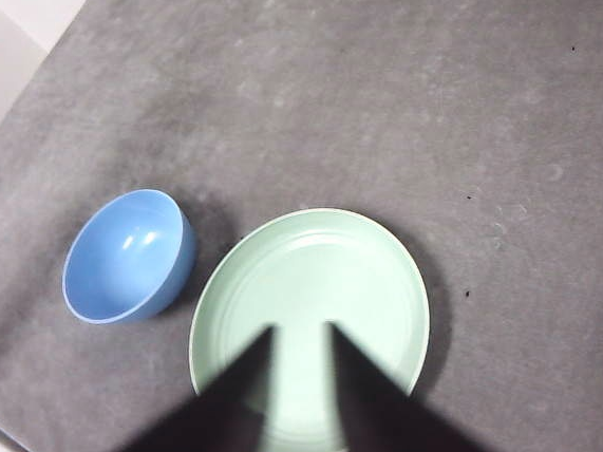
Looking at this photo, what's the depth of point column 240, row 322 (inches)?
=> 16.1 inches
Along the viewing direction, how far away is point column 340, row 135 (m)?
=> 0.475 meters
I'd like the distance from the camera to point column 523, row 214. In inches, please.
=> 14.4 inches
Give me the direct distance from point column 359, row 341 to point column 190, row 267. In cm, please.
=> 17.4 centimeters
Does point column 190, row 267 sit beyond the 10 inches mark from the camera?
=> yes
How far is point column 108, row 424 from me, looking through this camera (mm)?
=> 426 millimeters
